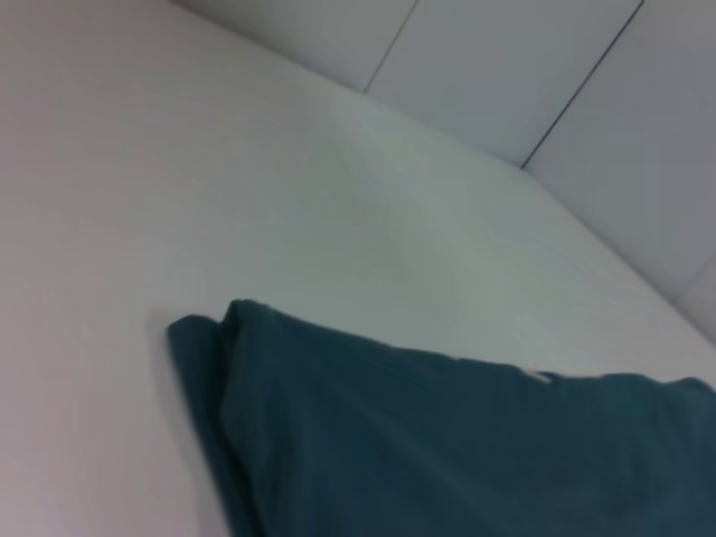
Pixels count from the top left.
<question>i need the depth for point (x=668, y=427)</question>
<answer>57.9 cm</answer>
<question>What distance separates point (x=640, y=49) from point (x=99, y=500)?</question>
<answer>116.6 cm</answer>
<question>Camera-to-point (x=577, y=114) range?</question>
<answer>122.7 cm</answer>
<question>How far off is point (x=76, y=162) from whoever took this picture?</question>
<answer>41.8 cm</answer>
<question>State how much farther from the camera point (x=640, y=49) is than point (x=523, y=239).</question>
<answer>29.4 cm</answer>
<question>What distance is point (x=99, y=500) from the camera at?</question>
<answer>23.9 cm</answer>
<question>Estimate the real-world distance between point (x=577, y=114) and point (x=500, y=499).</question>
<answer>100.8 cm</answer>
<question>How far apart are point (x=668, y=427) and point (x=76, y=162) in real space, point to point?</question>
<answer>50.3 cm</answer>
